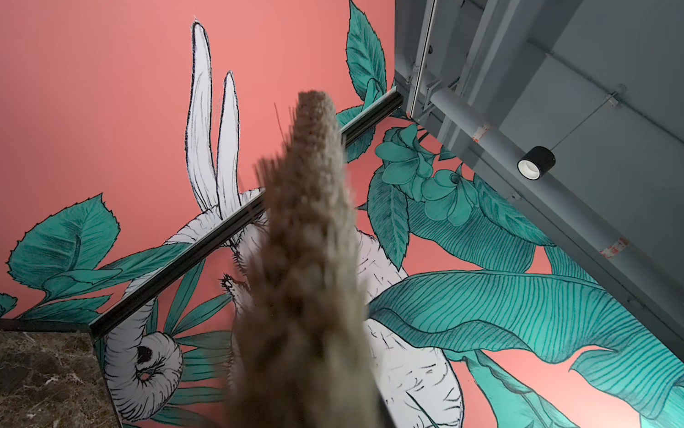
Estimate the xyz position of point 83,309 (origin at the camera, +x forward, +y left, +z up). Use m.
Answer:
(0.661, 0.579, -0.199)

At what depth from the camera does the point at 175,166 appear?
559 mm

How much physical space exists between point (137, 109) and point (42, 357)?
461 millimetres

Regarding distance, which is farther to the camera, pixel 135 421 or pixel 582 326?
pixel 582 326

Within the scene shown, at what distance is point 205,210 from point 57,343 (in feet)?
1.184

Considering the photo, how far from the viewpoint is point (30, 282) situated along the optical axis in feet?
1.700

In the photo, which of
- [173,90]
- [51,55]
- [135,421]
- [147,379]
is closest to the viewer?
[135,421]

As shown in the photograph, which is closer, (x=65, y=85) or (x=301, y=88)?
(x=65, y=85)

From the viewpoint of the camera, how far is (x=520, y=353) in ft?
2.103

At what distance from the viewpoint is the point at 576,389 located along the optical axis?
0.613 m

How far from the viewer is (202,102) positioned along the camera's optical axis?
1.648 feet

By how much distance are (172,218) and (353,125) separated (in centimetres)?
50.3

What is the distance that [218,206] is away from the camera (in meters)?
0.718

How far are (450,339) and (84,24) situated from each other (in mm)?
763

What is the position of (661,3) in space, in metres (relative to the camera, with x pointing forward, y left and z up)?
(1.882, -1.868, 1.153)

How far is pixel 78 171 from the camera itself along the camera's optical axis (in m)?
0.443

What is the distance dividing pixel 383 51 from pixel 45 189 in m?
0.694

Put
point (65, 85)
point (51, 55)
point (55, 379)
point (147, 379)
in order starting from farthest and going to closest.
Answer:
point (147, 379) → point (55, 379) → point (65, 85) → point (51, 55)

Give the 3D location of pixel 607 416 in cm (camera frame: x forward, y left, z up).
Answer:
(59.6, -47.3, -33.8)

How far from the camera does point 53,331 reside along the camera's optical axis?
0.598m

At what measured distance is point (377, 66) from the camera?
751mm

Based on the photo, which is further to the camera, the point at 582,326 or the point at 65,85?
the point at 582,326

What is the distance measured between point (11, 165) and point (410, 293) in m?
0.707
